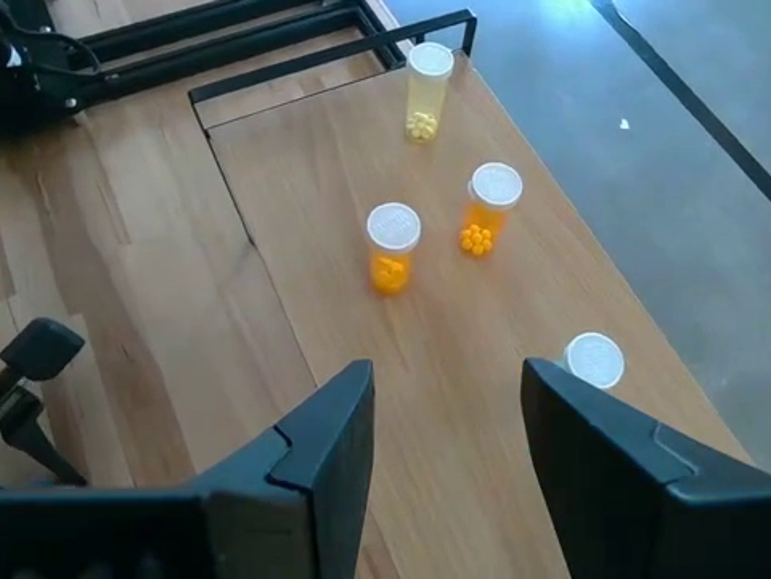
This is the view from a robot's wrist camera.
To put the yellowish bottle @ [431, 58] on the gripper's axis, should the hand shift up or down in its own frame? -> Up
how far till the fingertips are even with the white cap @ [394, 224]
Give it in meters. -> 0.154 m
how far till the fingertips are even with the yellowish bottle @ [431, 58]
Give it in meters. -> 0.233 m
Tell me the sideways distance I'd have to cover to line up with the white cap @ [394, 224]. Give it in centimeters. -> Left 1.7 cm
